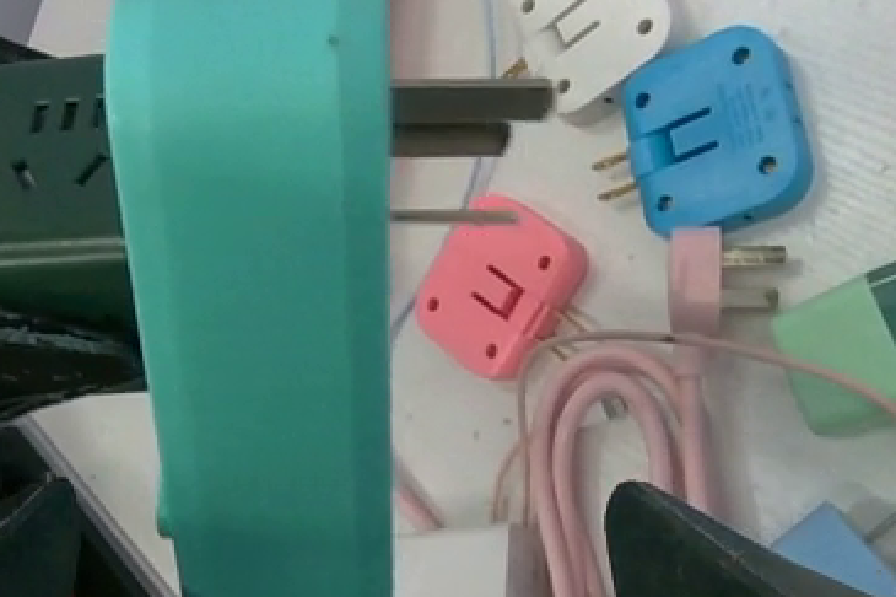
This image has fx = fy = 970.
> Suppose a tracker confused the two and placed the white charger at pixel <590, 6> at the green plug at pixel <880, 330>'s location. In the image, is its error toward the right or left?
right
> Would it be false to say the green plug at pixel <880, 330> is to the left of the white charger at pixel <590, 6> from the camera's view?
yes
